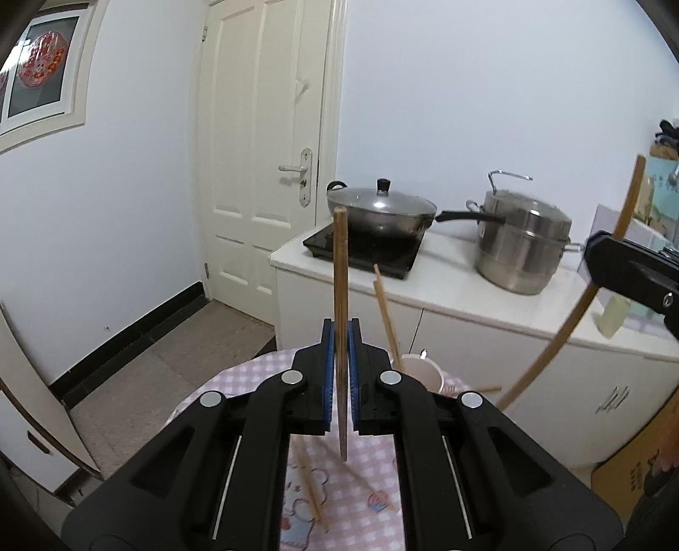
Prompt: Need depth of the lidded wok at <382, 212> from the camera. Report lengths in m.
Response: 0.609 metres

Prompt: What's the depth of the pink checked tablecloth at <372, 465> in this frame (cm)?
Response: 27.5 centimetres

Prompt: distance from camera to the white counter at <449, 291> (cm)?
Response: 57.8 centimetres

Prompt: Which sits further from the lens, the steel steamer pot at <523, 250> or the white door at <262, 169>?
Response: The white door

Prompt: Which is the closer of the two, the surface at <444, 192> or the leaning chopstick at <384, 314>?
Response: The leaning chopstick at <384, 314>

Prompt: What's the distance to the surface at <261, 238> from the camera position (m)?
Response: 1.318 metres

